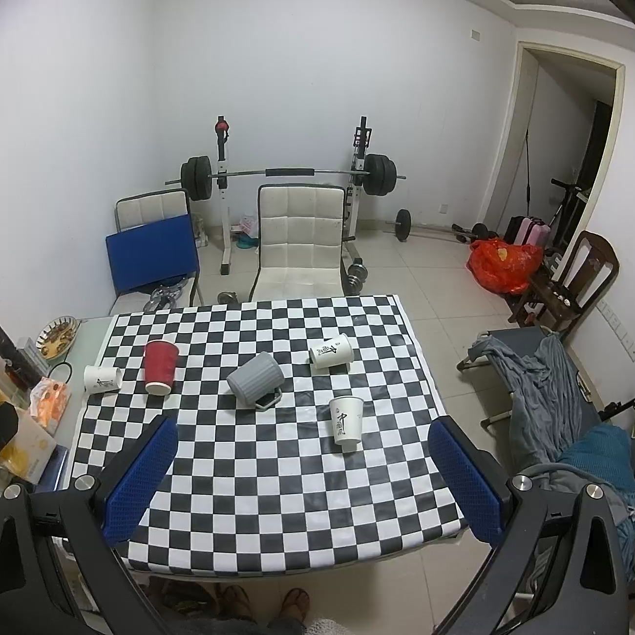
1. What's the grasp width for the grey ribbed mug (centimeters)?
11.6
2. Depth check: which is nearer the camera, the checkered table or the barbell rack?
checkered table
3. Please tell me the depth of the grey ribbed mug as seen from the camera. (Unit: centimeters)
61.8
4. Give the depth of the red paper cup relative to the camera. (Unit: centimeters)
64.2
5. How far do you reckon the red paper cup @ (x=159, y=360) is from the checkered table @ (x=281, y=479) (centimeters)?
37.8
